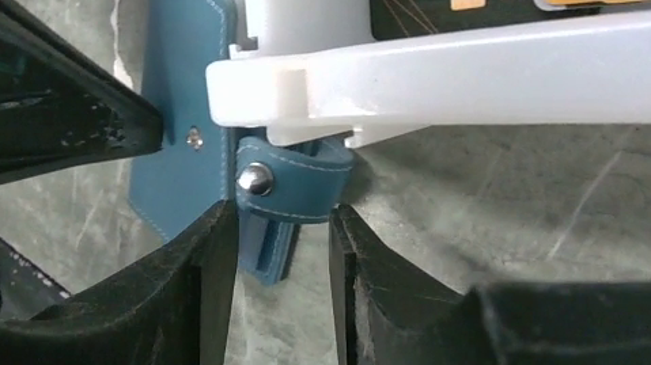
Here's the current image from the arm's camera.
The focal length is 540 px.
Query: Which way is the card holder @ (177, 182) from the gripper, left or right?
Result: left
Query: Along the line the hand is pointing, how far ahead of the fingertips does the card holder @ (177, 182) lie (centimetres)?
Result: 2.9
